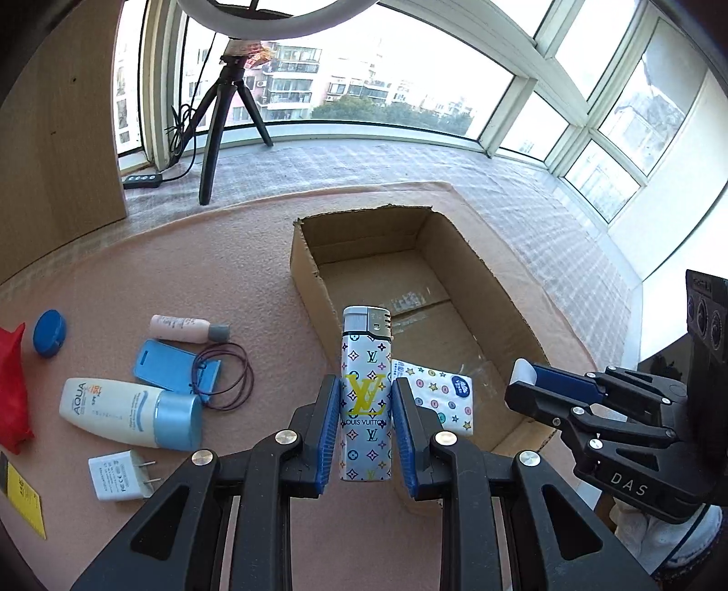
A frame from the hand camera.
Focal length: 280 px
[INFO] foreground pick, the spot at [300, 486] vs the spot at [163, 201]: the spot at [300, 486]
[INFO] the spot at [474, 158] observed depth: 26 in
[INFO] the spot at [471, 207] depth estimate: 18 in
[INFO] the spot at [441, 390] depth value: 8 in
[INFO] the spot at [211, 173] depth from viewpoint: 11 in
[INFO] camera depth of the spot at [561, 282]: 17 in
